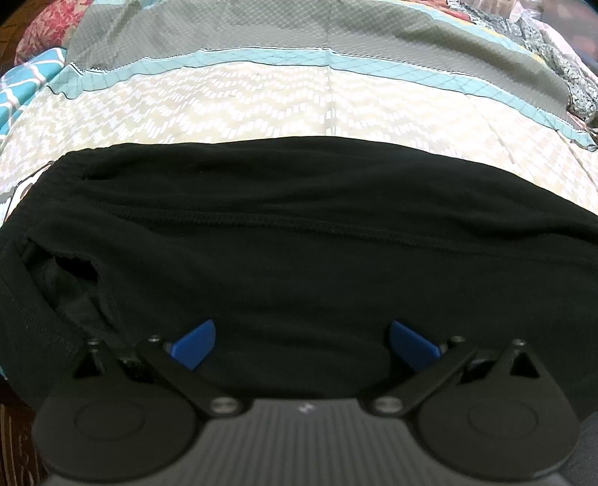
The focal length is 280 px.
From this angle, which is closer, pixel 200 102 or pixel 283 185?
pixel 283 185

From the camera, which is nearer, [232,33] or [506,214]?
[506,214]

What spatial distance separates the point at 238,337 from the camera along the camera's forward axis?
0.133 metres

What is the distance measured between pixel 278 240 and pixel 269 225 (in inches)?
0.43

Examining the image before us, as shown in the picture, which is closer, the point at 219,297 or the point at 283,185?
the point at 219,297

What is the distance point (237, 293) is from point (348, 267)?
63 millimetres

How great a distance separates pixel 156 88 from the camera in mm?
291

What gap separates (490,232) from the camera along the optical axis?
0.560ft

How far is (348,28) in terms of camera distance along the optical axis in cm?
41.9

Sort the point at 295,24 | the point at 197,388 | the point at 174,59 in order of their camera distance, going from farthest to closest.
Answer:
1. the point at 295,24
2. the point at 174,59
3. the point at 197,388

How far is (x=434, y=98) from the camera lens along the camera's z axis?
31.1 cm

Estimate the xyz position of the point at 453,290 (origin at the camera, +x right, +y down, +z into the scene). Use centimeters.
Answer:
(9.0, 1.9, 15.3)

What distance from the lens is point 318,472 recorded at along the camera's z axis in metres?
0.040

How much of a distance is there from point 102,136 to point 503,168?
1.462ft

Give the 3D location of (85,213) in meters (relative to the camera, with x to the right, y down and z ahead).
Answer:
(-0.149, -0.031, 0.142)

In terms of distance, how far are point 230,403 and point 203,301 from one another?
0.299 feet

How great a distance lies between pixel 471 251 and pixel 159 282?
0.198 m

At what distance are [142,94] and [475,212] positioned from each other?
41.0 centimetres

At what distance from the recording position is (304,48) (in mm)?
374

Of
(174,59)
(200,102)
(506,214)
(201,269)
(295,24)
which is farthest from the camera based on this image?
(295,24)

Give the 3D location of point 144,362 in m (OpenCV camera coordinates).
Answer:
(-0.053, 0.034, 0.076)

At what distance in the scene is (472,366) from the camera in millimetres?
76

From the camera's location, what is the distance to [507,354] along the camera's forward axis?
70mm
